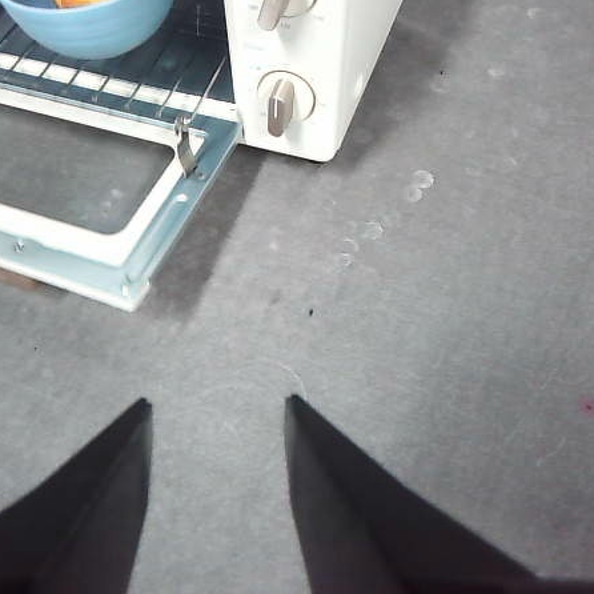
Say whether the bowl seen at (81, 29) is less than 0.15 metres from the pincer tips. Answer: no
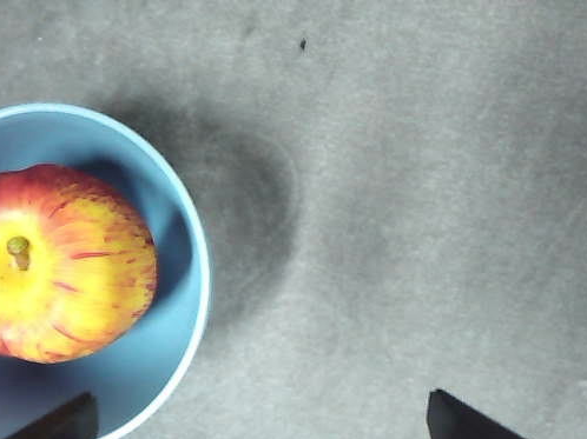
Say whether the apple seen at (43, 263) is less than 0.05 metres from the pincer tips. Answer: no
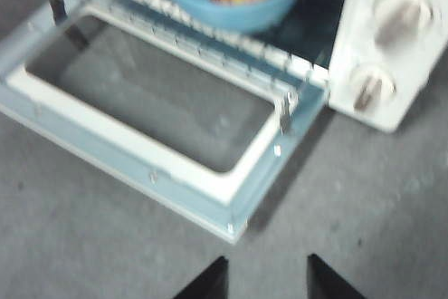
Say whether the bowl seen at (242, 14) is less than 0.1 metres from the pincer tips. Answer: no
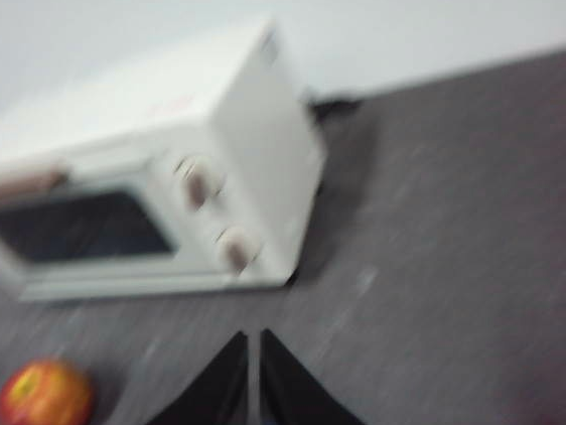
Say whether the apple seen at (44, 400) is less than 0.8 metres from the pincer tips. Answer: yes
